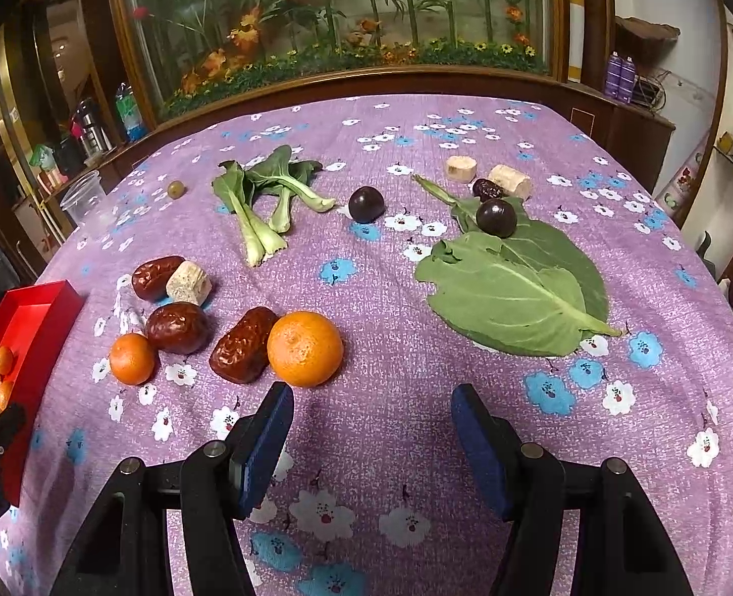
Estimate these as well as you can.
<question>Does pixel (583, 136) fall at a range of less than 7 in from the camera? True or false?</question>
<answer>False.</answer>
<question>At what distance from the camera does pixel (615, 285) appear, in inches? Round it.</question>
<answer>About 6 in.</answer>
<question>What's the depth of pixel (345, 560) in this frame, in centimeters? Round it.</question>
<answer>About 9 cm.</answer>
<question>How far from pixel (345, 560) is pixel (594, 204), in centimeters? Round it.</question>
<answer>About 32 cm.</answer>
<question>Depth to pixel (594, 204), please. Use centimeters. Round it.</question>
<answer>About 22 cm.</answer>
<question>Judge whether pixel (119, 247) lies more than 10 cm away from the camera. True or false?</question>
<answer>True.</answer>
